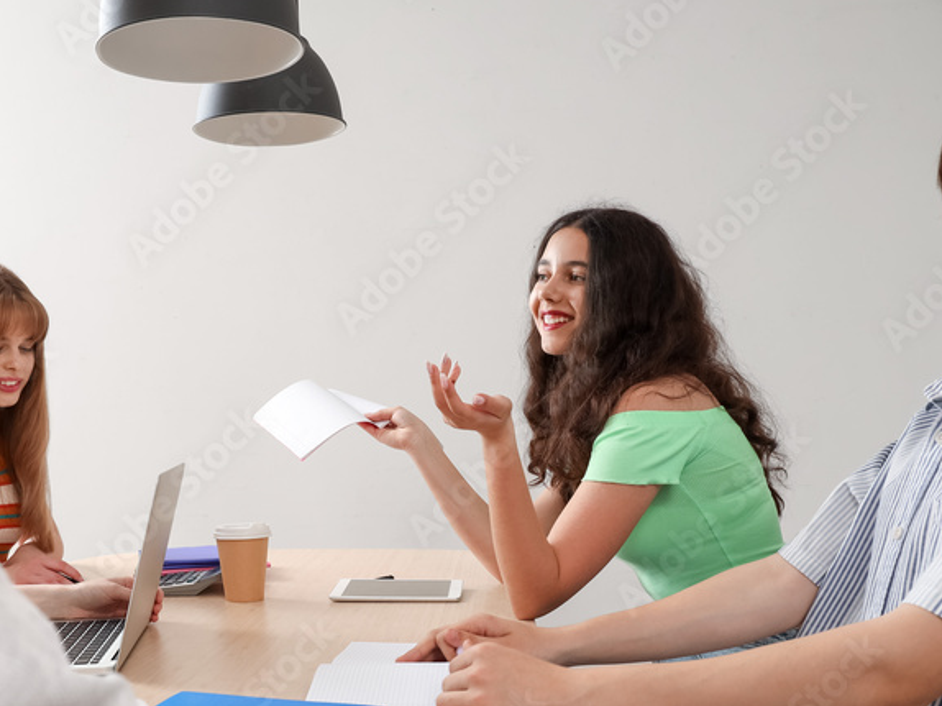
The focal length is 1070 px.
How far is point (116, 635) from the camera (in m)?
1.48
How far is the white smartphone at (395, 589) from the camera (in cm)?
190.8
